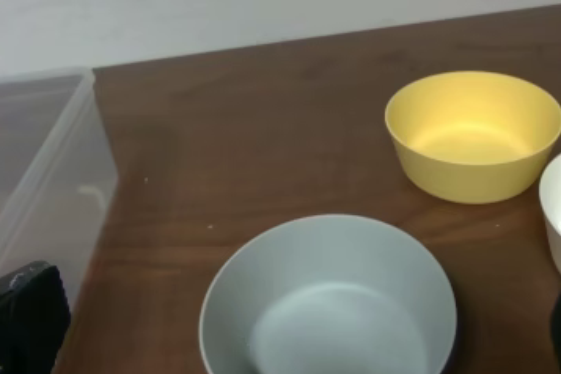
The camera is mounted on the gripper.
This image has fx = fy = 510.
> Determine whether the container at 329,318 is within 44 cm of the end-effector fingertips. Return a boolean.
true
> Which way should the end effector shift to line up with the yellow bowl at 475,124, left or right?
right
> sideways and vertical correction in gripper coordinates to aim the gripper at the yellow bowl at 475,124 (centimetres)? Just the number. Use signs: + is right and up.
[13.5, -9.5]
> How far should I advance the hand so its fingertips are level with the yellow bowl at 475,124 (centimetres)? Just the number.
29.5
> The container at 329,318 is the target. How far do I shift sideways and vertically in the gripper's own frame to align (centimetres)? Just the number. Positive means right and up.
[1.4, -14.4]
